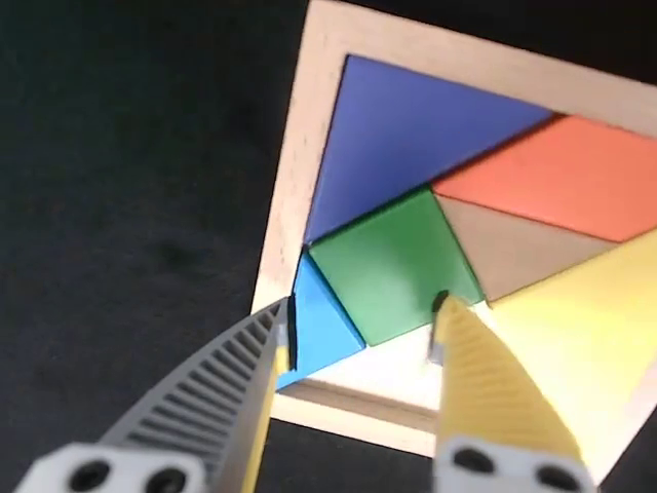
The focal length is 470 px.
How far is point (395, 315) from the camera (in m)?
0.132
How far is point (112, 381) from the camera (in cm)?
15.5
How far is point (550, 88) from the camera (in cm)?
10.5
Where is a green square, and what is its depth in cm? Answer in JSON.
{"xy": [386, 266], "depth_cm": 12.6}
